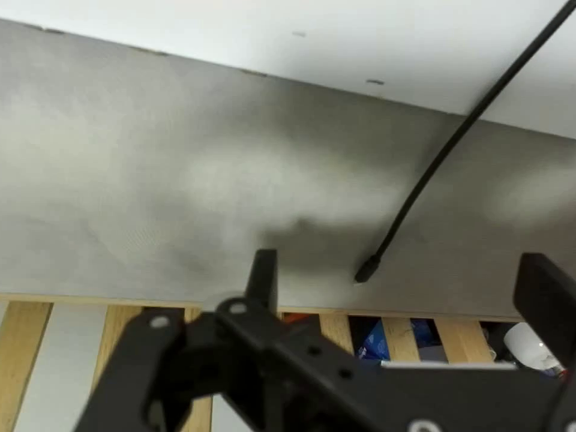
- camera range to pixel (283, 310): 276 mm
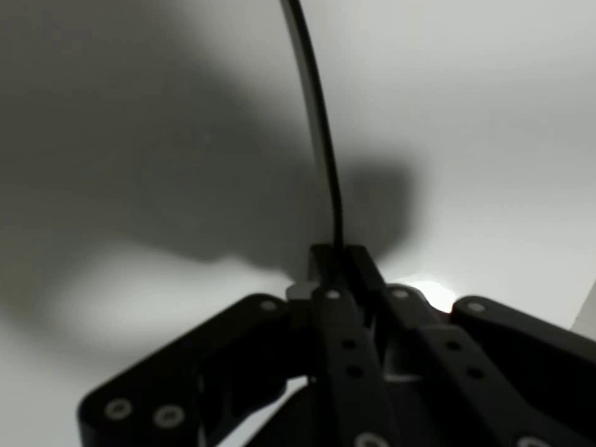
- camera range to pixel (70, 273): 170 mm
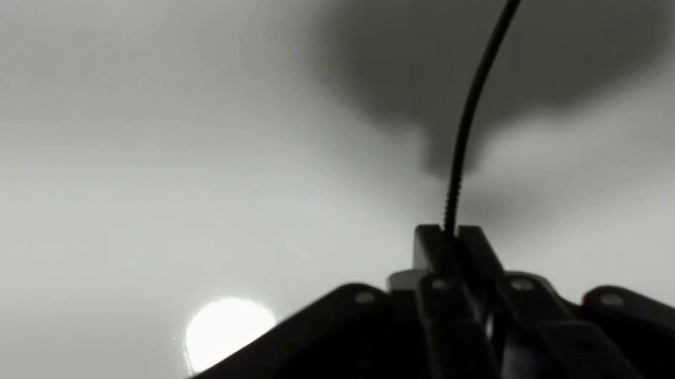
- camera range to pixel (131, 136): 214 mm
